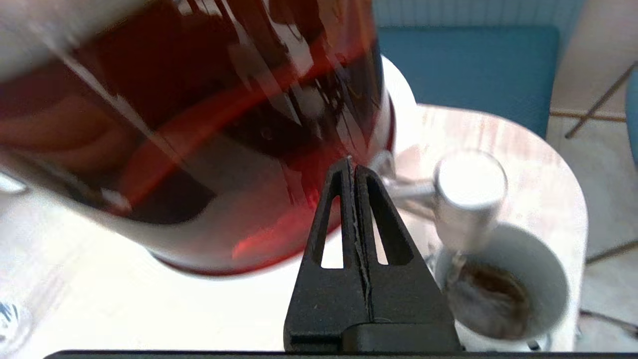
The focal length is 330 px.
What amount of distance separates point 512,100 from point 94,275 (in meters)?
0.990

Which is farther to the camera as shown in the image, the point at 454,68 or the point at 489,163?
the point at 454,68

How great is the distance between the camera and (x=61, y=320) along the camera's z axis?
472mm

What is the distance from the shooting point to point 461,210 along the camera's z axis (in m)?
0.117

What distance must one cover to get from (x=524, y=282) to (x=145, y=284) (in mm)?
466

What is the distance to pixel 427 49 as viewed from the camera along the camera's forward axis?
104.5 centimetres

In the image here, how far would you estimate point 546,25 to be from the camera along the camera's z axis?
96.4 centimetres

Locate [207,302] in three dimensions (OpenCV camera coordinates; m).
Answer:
(-0.144, 0.154, 0.421)

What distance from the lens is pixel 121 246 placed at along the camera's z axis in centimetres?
51.9

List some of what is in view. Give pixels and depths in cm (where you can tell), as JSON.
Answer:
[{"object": "tap", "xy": [466, 199], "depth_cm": 11.5}, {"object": "cup", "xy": [509, 288]}]

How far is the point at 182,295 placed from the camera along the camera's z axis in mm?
437

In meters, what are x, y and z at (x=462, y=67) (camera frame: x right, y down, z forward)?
(0.427, -0.343, 0.958)

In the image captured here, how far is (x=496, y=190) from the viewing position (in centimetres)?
11.4

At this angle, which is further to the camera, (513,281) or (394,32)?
(394,32)

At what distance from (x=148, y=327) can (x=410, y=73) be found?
93.3cm

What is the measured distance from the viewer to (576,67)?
1.051 m

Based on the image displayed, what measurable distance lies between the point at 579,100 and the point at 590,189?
1.053ft

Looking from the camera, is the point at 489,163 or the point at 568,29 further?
the point at 568,29
